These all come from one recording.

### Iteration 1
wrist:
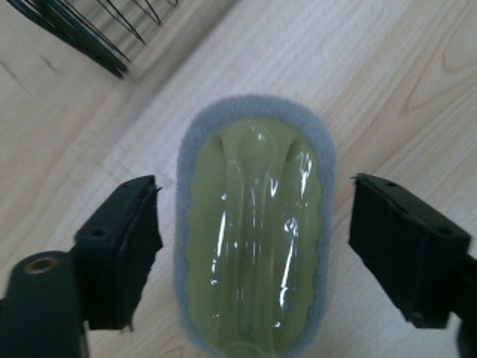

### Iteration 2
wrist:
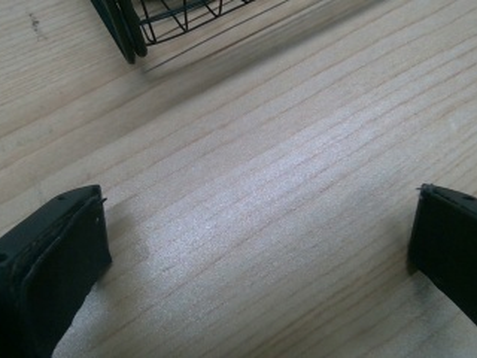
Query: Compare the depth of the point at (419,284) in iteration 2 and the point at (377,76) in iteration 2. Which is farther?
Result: The point at (377,76) in iteration 2.
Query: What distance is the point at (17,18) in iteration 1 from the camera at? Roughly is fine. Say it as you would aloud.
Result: Nineteen centimetres.
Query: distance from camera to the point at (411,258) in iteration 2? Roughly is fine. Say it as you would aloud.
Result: Ten centimetres.
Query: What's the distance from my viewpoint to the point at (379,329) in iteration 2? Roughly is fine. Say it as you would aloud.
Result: Ten centimetres.
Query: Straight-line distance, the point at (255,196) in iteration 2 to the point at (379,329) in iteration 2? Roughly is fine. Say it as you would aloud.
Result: Five centimetres.
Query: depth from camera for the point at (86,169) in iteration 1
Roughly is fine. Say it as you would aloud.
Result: Nineteen centimetres.
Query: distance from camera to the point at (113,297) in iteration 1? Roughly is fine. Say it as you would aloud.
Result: Seven centimetres.
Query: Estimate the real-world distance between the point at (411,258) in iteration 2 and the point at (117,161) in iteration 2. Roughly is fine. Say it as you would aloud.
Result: Ten centimetres.
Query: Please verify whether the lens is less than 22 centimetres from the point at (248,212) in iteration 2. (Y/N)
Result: Y.
